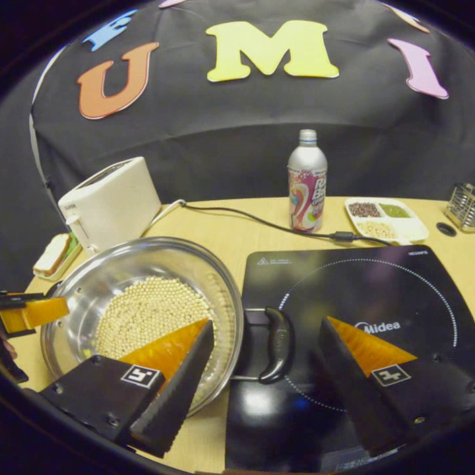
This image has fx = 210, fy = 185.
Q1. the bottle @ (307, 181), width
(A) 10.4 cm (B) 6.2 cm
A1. B

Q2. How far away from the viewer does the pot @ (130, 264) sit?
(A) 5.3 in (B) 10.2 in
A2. B

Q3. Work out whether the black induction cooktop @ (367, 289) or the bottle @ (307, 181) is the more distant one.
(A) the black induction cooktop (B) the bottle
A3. B

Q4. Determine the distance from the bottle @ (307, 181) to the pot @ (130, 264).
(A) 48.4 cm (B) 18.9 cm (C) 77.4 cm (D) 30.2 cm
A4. D

